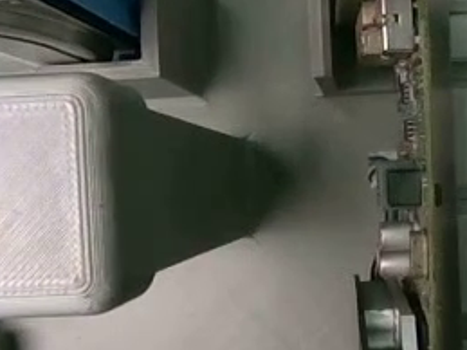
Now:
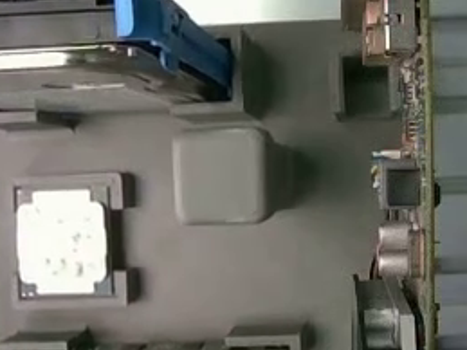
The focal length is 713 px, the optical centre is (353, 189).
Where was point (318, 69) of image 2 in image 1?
[293, 12]
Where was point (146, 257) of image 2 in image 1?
[27, 313]
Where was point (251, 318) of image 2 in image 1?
out of view
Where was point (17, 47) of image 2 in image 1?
out of view
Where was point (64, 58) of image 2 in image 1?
out of view
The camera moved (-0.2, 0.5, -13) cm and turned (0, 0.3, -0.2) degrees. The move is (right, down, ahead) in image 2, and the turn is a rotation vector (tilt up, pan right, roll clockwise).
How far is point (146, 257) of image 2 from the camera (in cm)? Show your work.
Match in image 1: (27, 313)
Lens distortion: small
With the camera's turn undone = (27, 313) rotated by (0, -0.3, 0.2) degrees = (22, 312)
Disparity in x = 22 - 146 = -124 px
Pixels from centre = 22 - 353 = -331 px
Depth = (focal length · move right - pixels from centre · move ahead) / disparity = (713 · (-0.2) - (-331) · (-13)) / (-124) = (-142.6 - 4303) / (-124) = -4445.6 / (-124) = 35.9 cm
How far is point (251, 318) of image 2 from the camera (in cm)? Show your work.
Match in image 1: out of view, so can't triangulate
Depth by eye ≈ 35.5 cm
